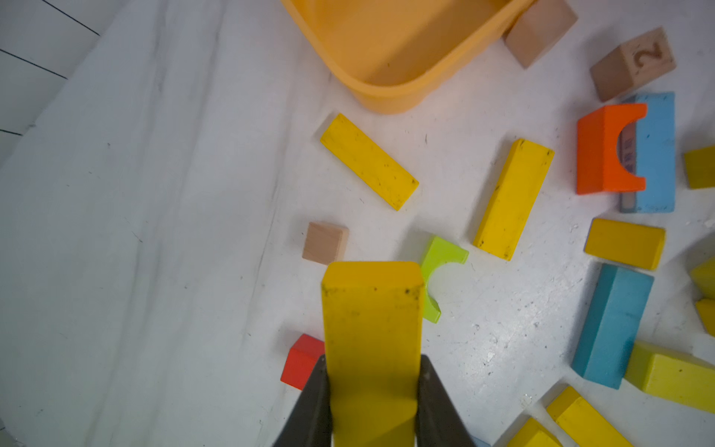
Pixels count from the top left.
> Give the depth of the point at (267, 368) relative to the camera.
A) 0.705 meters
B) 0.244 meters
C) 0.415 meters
B
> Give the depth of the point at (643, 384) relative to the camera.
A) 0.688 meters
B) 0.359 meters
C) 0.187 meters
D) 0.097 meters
C
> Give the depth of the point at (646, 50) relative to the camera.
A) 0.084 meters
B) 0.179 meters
B
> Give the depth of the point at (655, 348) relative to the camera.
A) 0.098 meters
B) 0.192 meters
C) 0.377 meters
B
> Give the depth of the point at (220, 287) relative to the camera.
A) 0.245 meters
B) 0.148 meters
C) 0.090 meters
A
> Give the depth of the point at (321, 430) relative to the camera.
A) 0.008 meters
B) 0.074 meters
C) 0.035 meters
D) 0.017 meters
B
